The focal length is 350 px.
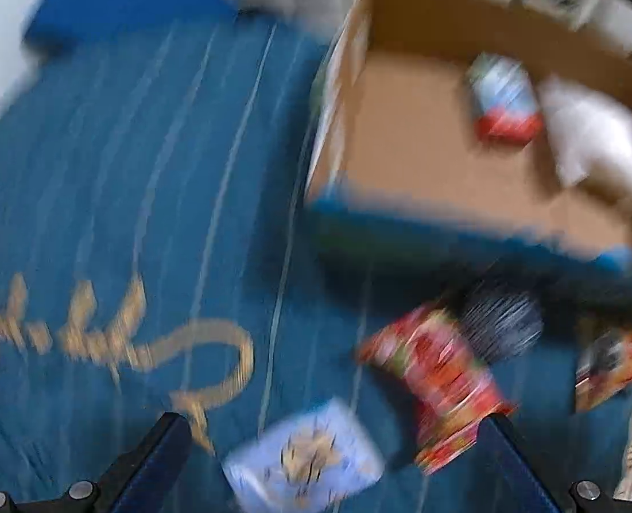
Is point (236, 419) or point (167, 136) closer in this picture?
point (236, 419)

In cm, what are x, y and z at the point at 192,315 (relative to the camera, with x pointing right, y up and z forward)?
(-10.5, -4.7, 28.1)

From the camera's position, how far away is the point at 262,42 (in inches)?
15.26

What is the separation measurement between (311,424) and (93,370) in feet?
0.688

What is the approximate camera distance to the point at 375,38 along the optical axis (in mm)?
306

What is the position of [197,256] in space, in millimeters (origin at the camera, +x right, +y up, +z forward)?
(-104, 2, 299)

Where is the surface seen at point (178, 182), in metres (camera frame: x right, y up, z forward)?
(-0.134, 0.076, 0.325)

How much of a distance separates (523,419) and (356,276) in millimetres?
187

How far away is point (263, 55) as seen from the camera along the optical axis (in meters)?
0.379

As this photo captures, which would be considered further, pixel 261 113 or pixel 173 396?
pixel 261 113

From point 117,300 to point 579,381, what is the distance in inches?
16.85

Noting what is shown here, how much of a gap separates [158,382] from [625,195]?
1.598ft

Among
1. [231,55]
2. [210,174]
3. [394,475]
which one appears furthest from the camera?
[231,55]

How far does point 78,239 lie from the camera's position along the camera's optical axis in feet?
1.005

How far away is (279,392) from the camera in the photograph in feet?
0.840

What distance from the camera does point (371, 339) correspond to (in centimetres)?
26.1

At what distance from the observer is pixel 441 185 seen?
0.312 m

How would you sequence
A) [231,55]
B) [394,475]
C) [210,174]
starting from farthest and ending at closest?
[231,55] > [210,174] > [394,475]

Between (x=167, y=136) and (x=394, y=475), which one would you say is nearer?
(x=394, y=475)

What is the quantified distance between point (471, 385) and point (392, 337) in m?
0.066

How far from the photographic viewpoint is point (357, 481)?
21.1 cm

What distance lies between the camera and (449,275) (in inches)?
9.81

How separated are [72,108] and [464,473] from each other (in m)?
0.596
